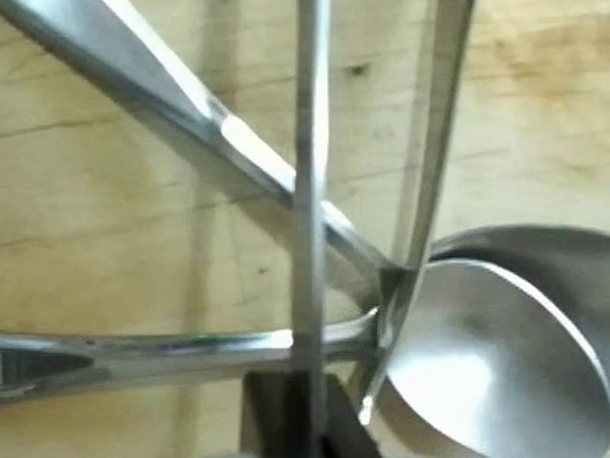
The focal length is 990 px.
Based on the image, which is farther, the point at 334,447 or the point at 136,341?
the point at 136,341

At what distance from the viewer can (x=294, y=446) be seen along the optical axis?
14.0cm

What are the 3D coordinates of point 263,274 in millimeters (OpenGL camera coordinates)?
(-9, -10, -223)

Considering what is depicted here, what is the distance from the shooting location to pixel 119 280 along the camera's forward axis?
0.217 meters

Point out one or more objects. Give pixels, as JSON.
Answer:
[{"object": "knife", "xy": [313, 89]}]

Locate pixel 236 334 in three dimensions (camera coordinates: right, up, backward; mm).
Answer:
(-15, -24, -223)

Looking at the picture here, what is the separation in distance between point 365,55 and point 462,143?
28 millimetres

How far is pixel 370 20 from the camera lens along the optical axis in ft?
0.720

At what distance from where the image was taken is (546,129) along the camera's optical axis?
22.9 centimetres

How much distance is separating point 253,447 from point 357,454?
16 mm

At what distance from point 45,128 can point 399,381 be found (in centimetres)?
9.4

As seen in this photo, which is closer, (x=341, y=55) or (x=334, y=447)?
(x=334, y=447)

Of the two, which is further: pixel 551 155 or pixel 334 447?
pixel 551 155

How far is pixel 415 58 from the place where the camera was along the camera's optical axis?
222 millimetres

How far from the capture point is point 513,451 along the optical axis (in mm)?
216

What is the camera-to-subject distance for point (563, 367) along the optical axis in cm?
21.7

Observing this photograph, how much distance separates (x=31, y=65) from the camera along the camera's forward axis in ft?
0.684

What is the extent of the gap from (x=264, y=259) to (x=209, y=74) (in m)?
0.042
